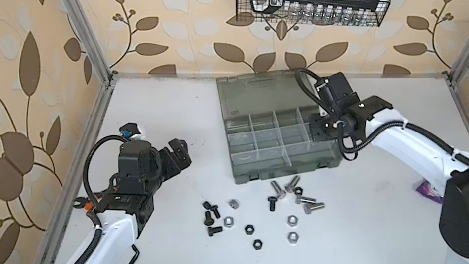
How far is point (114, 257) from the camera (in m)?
0.53
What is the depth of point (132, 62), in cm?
122.5
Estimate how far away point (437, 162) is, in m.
0.54
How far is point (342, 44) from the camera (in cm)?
117.2
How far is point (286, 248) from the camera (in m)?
0.88
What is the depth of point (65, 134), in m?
1.03
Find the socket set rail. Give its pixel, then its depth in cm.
(311, 0), 85.8 cm
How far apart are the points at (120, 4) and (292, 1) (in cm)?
51.4
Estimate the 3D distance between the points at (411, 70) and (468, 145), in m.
0.32
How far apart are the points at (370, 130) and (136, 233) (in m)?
0.43
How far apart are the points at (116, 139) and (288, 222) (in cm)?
45.2
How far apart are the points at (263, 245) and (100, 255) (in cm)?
46.1
